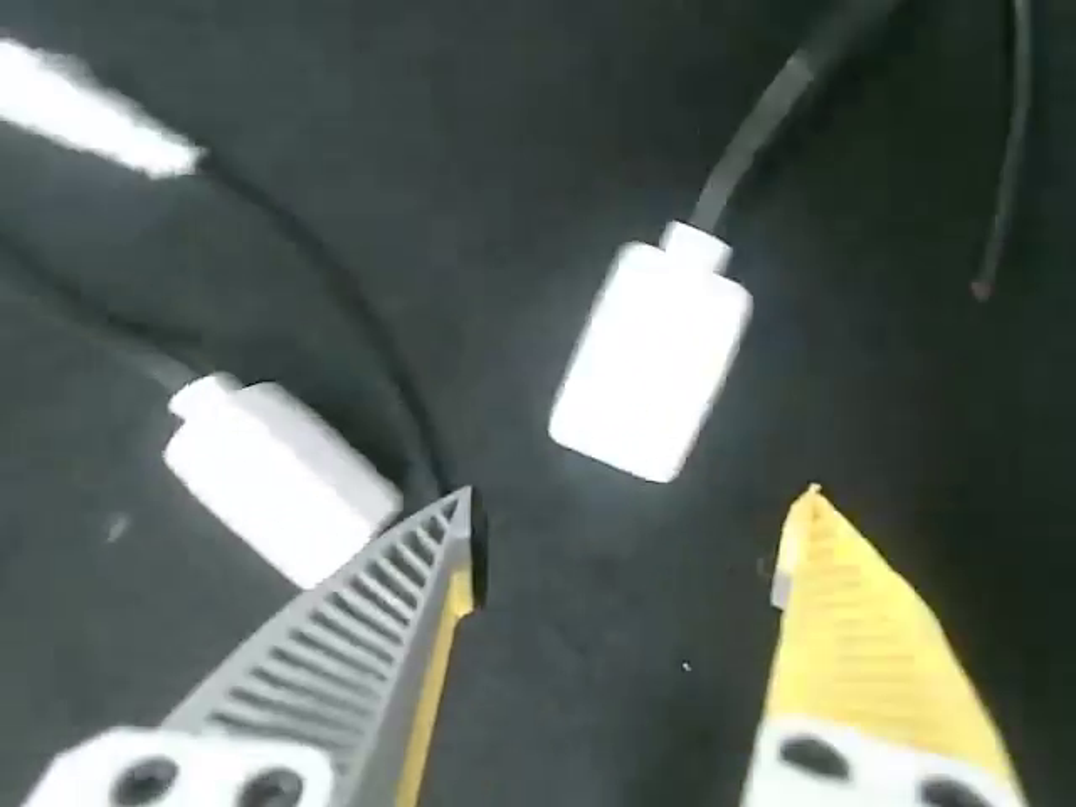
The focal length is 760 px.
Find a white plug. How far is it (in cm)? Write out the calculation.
Position in the image: (253, 453)
Endpoints: (224, 520), (318, 418)
Apparent span = sqrt((318 - 224)**2 + (520 - 418)**2) = 139 px
Real span ~ 3.3 cm
Distance = focal length * real span / apparent span = 760 * 3.3 / 139 = 18.0 cm
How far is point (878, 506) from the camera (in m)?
0.191
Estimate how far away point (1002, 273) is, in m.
0.177
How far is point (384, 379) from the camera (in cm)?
19.3
